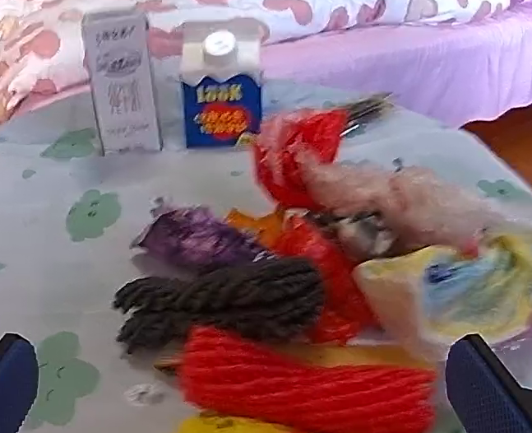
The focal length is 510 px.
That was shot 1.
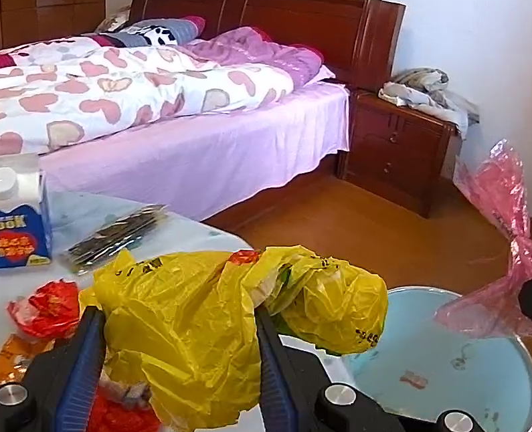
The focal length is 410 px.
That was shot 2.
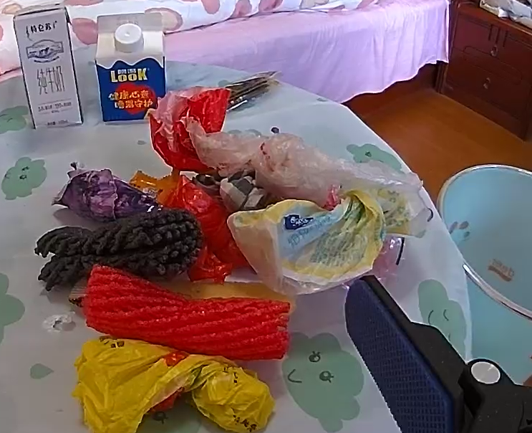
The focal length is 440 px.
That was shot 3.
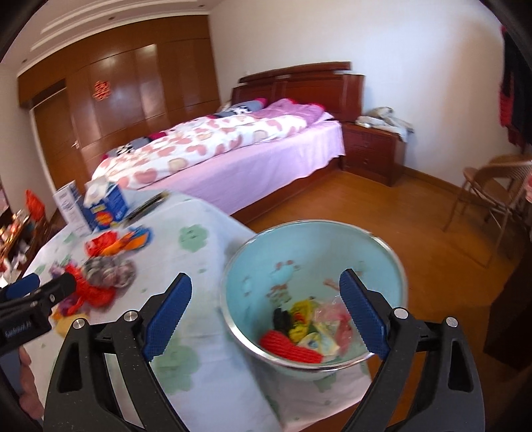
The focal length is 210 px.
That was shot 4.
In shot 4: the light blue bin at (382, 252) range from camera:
244 millimeters.
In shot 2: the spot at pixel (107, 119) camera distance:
1071 millimeters.
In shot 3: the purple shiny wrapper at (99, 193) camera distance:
285 millimeters.
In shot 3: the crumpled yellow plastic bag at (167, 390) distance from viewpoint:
201 millimeters.
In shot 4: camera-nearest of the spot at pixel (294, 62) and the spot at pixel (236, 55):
The spot at pixel (294, 62).
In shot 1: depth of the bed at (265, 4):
1131 millimeters.
